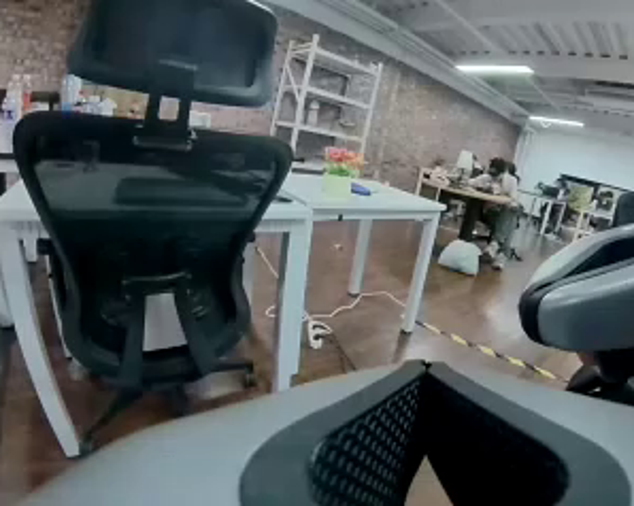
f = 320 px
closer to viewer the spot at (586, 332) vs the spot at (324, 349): the spot at (586, 332)
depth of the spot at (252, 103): 1.8 feet
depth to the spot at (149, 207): 2.0 feet
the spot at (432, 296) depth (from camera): 7.2 feet
